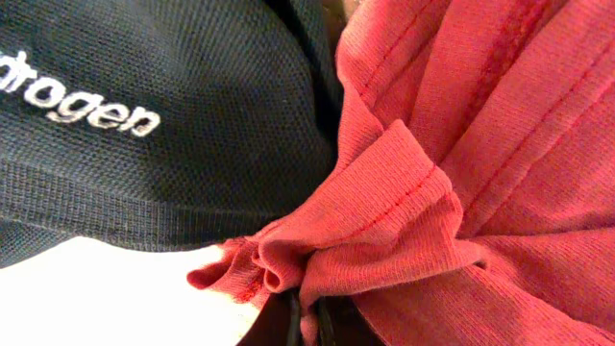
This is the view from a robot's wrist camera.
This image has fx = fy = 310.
**Guess how far point column 589, row 113 is from the lens. Use centimeters. Round it. Leave out the unit.**
7

**Guess how far point column 263, row 23 is from the lens. Use centimeters. Round it. Leave out the unit.**
7

**Guess how far point column 389, row 281 is from the lens. Use centimeters. Round it. Leave out the unit.**
8

**Guess how far point column 517, row 210 is from the lens. Use centimeters. Round it. Leave out the unit.**
9

**Guess how far point column 316, row 135 is from the lens. Use centimeters. Round it. Leave out the unit.**
8

